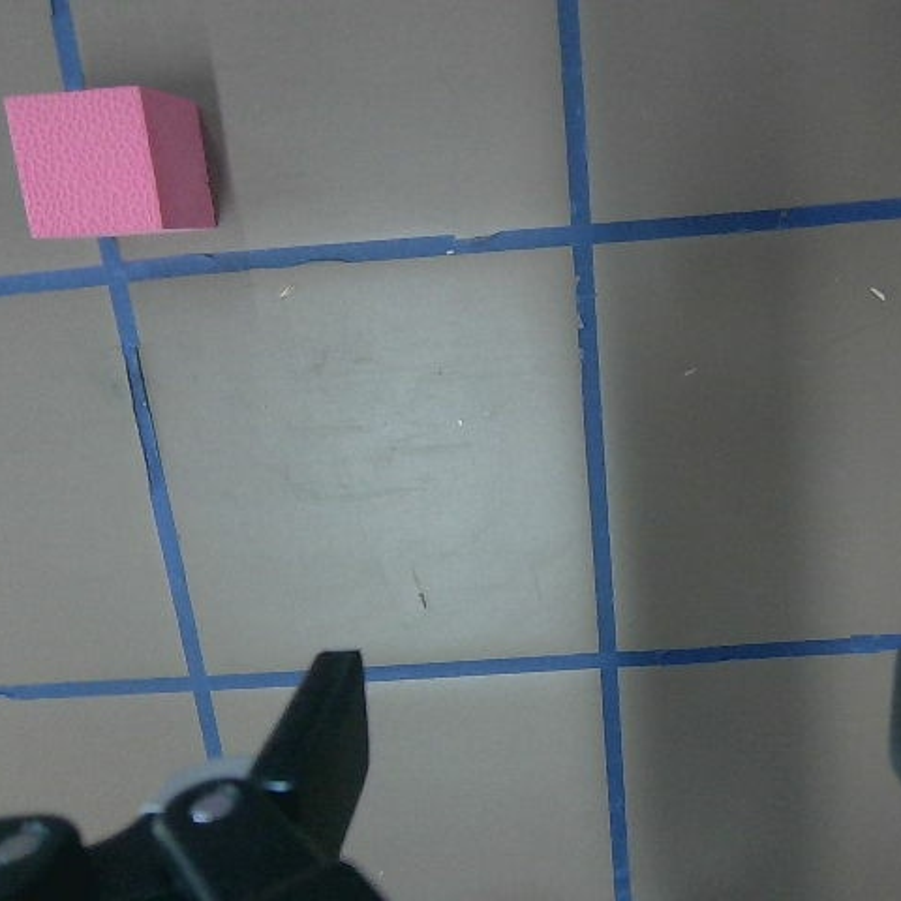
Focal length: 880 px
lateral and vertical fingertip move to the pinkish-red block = 20.9 cm to the left, 11.4 cm up.
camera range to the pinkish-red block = 36.9 cm.
